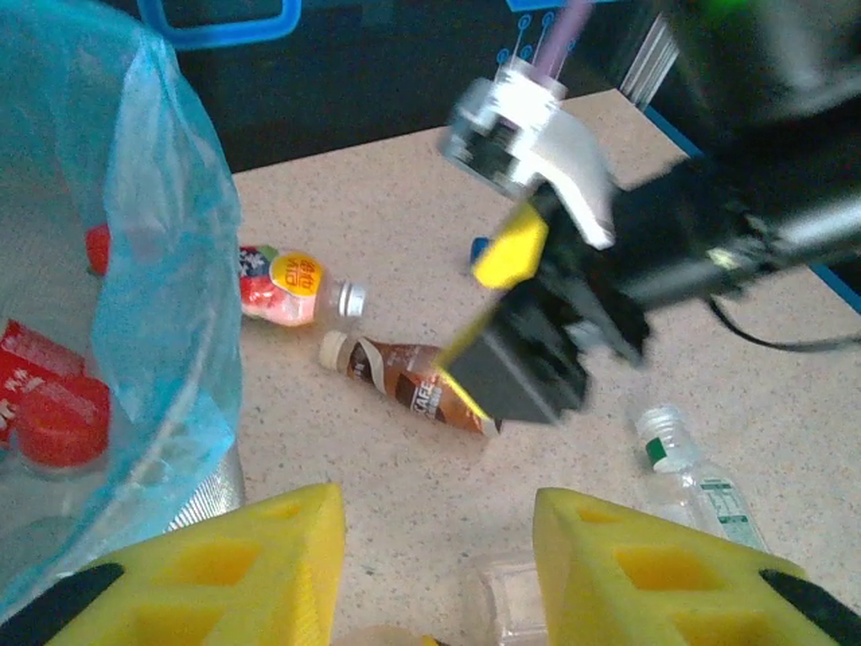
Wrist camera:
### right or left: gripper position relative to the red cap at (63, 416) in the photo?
right

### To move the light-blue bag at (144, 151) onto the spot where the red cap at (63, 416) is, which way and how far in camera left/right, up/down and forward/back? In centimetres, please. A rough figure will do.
left 3; down 9; forward 1

